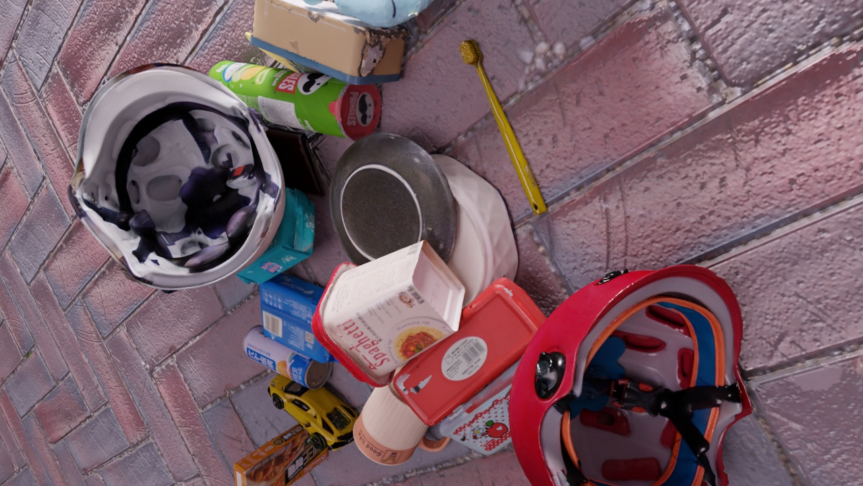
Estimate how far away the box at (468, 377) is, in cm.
65.9
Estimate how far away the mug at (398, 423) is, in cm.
76.9
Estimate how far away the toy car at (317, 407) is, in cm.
87.1
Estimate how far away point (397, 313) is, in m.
0.581
